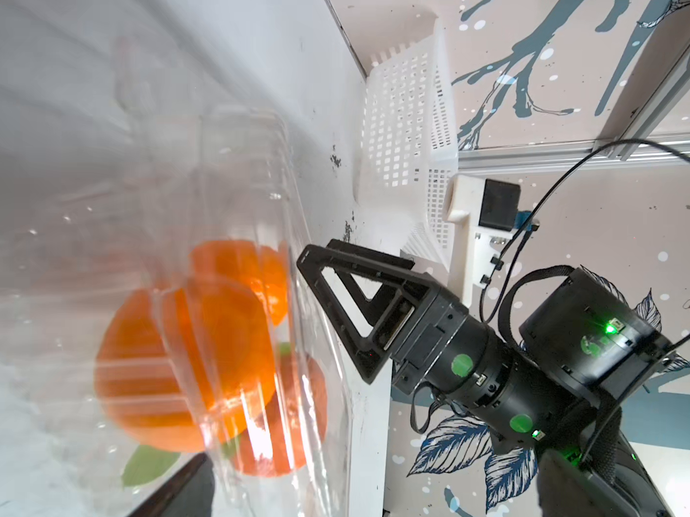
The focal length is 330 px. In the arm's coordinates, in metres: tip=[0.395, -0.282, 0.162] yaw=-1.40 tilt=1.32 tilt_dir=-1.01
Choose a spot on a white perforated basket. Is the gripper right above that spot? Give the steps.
White perforated basket: pixel (410, 143)
Spot straight below the gripper: (31, 400)
Gap right in the image ≈ 0.330 m
Gap up in the image ≈ 0.173 m
Image right, in the arm's axes = (cos(yaw), sin(yaw)) = (cos(-1.40), sin(-1.40)) = (0.170, -0.985)
Image up, in the arm's axes = (-sin(yaw), cos(yaw)) = (0.985, 0.170)
Move = gap right × image right + gap up × image up = 0.330 × (0.170, -0.985) + 0.173 × (0.985, 0.170) = (0.227, -0.296) m
Goal = tip + move = (0.395, -0.282) + (0.227, -0.296) = (0.622, -0.578) m
Distance to move = √(0.227² + (-0.296)²) = 0.373 m
Lined up (within 0.02 m)? 0.373 ≥ 0.02, so no
